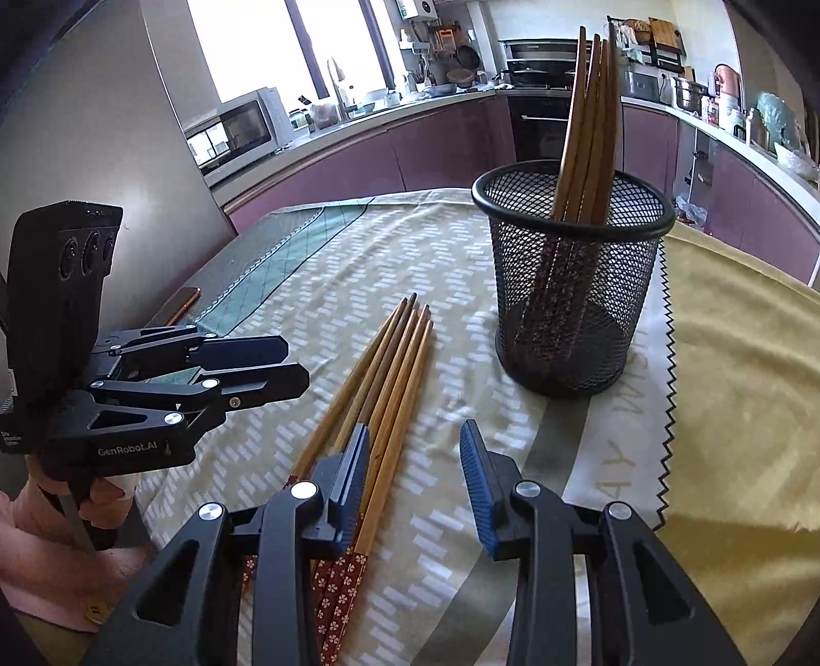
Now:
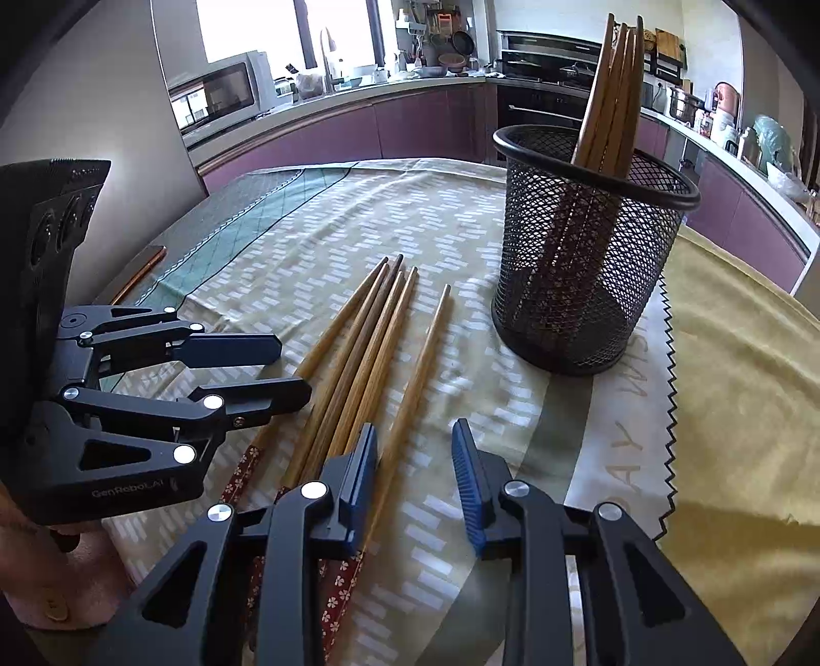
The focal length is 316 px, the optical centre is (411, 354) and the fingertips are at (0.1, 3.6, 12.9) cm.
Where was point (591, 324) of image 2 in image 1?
[583, 350]
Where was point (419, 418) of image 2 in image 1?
[427, 444]
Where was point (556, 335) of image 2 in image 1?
[550, 363]
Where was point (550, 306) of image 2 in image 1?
[543, 337]
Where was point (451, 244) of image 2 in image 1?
[460, 278]
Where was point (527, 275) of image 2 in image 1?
[520, 309]
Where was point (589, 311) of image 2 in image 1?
[580, 339]
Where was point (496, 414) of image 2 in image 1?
[495, 438]
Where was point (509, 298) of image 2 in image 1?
[506, 331]
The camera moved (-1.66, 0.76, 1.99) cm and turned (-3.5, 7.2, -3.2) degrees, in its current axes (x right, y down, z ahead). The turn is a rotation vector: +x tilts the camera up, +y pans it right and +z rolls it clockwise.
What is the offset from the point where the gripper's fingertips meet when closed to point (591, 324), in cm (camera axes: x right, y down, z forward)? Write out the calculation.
Match in image 1: (583, 350)
Lens distortion: too large to triangulate
Estimated depth ≈ 11.6 cm
Right of the camera ≈ 7.5 cm
Down from the camera ≈ -1.3 cm
From the fingertips = (right, down, depth) - fingertips = (7.5, -1.3, 11.6) - (0.1, 3.6, 12.9) = (7.4, -4.9, -1.3) cm
Is that point where the fingertips would close? no
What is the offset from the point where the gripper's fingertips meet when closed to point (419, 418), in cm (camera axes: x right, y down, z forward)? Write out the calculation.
Match in image 1: (427, 444)
Lens distortion: small
Without the rotation = (427, 444) rotated by (3.5, -7.2, 3.2) degrees = (383, 423)
Disparity in x = 383 - 419 = -36 px
Pixels from centre = 383 - 411 = -28 px
Depth = (focal length · move right - pixels from centre · move ahead) / disparity = (316 · (-1.66) - (-28) · 1.99) / (-36) = (-524.56 - (-55.72)) / (-36) = -468.84 / (-36) = 13.0 cm
Right of the camera = (x - centre x) · depth / focal length = (419 - 411) · 13.0 / 316 = 0.3 cm
Down from the camera = (y - centre y) · depth / focal length = (418 - 354) · 13.0 / 316 = 2.6 cm
From the fingertips = (right, down, depth) - fingertips = (0.3, 2.6, 13.0) - (0.1, 3.6, 12.9) = (0.2, -1.0, 0.1) cm
Is that point where the fingertips would close? yes
